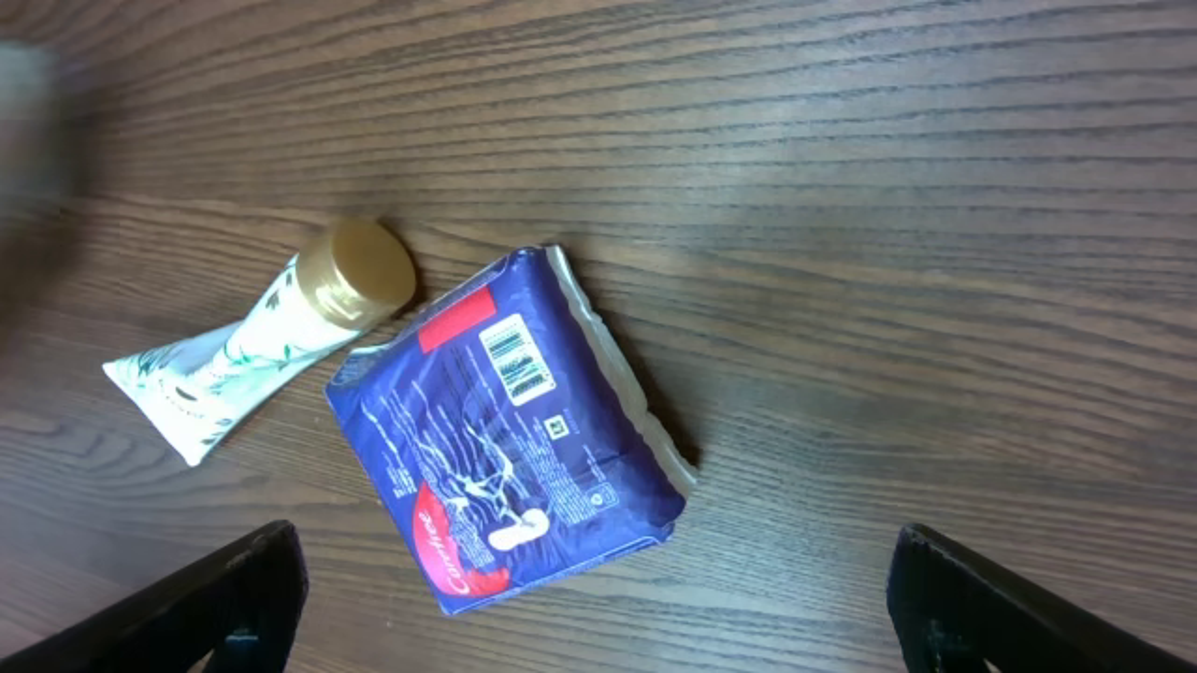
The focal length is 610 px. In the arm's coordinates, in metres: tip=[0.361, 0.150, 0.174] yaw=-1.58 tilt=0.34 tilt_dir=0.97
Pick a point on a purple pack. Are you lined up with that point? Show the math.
Purple pack: at (530, 473)
Spot straight below the gripper: (715, 318)
Error right in the image ≈ -0.063 m
Error up in the image ≈ -0.056 m
Image right, in the arm's axes = (cos(yaw), sin(yaw)) = (cos(-1.58), sin(-1.58)) = (-0.009, -1.000)
Image up, in the arm's axes = (-sin(yaw), cos(yaw)) = (1.000, -0.009)
Move = error right · image right + error up · image up = -0.063 · (-0.009, -1.000) + (-0.056) · (1.000, -0.009) = (-0.055, 0.064) m
Target = tip + move = (0.361, 0.150) + (-0.055, 0.064) = (0.306, 0.214) m
Distance to move = √((-0.055)² + 0.064²) = 0.084 m
Lined up (within 0.02 m)? 0.084 ≥ 0.02, so no
